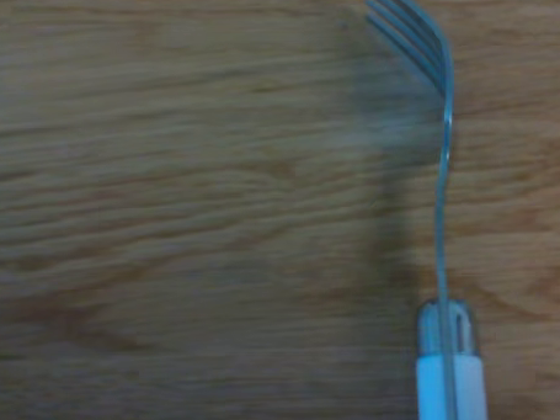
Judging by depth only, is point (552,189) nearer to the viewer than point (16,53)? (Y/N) Y
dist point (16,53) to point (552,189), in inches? 6.2
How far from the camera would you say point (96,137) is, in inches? 8.1
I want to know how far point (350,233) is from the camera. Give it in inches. 7.4
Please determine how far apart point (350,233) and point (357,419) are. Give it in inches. 1.8
